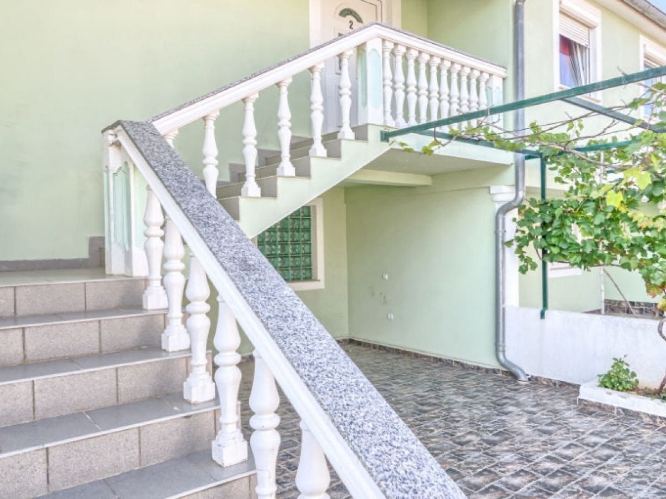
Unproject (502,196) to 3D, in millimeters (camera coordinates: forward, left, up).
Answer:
(6041, -2080, 650)

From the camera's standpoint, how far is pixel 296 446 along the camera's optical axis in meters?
3.80

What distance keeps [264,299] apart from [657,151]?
372cm

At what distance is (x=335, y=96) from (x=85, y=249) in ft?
12.1

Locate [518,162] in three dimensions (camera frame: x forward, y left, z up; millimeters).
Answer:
(5898, -2218, 1048)

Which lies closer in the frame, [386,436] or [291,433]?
[386,436]

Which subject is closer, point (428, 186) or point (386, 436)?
point (386, 436)

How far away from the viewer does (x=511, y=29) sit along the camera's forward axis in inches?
231

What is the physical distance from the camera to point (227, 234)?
187cm

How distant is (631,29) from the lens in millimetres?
8552

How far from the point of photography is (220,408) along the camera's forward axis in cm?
210

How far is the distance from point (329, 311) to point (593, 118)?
501 centimetres

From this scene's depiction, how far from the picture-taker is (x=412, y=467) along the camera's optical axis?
1.07 m

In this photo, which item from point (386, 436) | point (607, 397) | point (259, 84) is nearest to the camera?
point (386, 436)

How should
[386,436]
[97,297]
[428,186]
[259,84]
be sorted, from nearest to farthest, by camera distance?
[386,436] < [97,297] < [259,84] < [428,186]

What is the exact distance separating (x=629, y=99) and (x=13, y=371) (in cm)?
960

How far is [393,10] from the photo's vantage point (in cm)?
703

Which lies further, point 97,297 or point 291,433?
point 291,433

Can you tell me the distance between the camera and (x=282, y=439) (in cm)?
392

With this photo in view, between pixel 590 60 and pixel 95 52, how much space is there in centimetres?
699

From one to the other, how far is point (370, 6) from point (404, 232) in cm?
324

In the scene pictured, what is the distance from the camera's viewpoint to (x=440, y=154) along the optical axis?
17.0 ft

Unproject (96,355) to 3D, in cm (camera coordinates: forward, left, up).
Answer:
(240, 113, -51)
